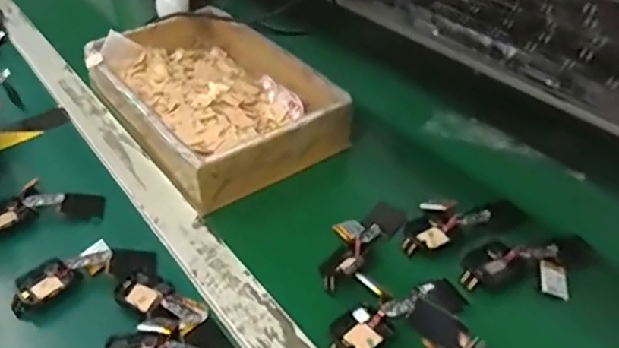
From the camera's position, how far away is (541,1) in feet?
2.046

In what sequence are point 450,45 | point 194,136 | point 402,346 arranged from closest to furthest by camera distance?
point 402,346 < point 194,136 < point 450,45

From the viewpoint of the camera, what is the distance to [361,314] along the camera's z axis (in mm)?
446

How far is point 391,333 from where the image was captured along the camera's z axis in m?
0.432

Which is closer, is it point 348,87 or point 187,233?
point 187,233

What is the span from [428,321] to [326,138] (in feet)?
0.658

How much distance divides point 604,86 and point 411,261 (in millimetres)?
312

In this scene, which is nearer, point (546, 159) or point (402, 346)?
point (402, 346)

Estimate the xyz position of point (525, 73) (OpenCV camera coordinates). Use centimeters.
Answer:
(24.0, -11.7, 71.0)

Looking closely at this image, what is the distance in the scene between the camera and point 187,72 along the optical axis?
2.212 ft

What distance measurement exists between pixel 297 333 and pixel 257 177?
159mm

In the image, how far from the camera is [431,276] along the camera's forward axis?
487mm

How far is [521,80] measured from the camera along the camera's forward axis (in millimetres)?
718

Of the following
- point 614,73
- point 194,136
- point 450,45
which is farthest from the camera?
point 450,45

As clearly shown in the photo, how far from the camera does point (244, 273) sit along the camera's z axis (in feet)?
1.540

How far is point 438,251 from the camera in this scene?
498 millimetres

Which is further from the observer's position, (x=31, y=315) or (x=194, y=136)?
(x=194, y=136)

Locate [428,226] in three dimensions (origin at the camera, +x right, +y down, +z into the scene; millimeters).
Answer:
(95, 41, 518)

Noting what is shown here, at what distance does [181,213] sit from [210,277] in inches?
3.05

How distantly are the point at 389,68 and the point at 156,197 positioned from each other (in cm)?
46.8

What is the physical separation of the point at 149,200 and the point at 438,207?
0.827 ft

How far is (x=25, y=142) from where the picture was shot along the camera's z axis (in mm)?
585

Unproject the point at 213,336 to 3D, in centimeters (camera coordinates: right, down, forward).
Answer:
(-6.8, 11.1, 41.5)
